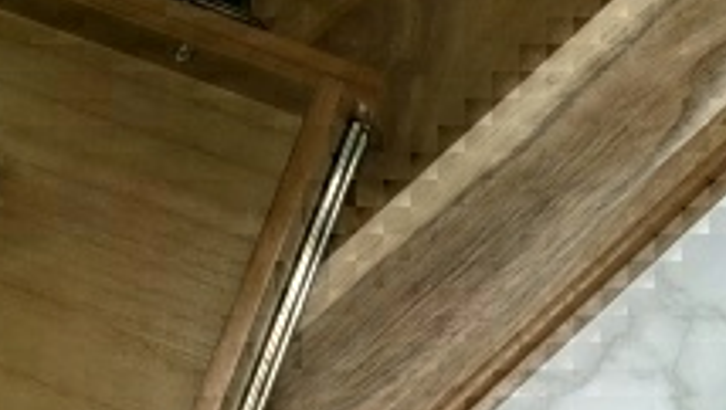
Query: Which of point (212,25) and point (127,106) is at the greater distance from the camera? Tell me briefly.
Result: I'd go with point (127,106).
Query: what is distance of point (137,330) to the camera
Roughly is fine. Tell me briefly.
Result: Maybe 40 centimeters.
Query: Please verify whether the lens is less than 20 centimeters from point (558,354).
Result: No.
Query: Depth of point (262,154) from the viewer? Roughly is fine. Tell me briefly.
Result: I'd say 41 centimeters.
